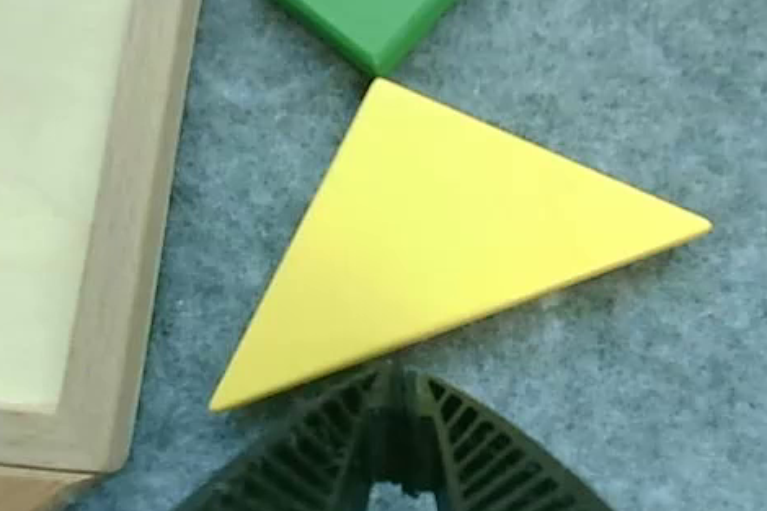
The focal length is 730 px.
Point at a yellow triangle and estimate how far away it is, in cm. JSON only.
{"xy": [443, 221], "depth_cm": 13.1}
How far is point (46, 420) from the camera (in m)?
0.13
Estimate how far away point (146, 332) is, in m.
0.13
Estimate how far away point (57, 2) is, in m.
0.14
